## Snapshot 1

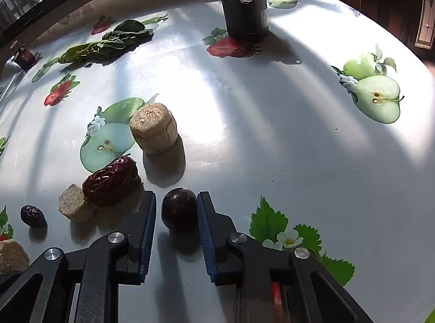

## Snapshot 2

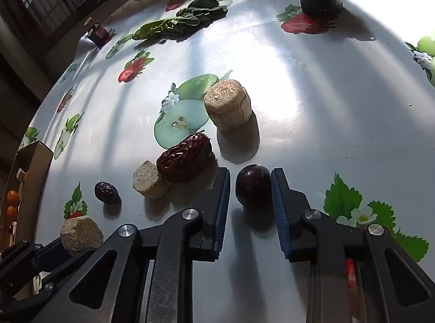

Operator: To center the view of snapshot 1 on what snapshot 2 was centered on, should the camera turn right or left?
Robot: Left.
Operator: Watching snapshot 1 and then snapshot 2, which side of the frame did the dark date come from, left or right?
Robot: Left.
